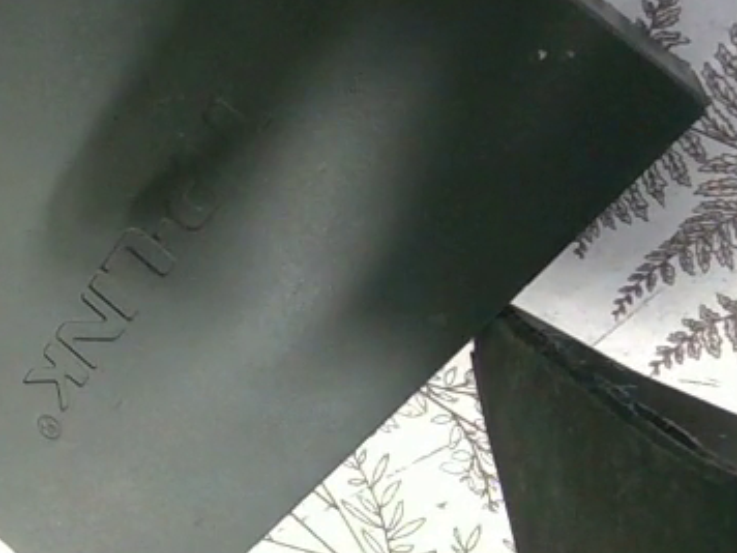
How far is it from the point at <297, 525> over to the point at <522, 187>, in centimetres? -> About 10.3 centimetres.
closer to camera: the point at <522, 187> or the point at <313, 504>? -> The point at <522, 187>.
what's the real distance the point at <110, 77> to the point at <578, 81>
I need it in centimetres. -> About 7.2 centimetres.
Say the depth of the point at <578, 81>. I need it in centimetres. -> About 12.6 centimetres.
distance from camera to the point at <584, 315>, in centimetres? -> About 16.7 centimetres.
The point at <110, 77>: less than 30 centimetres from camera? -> Yes.
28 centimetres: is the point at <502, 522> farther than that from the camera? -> No.
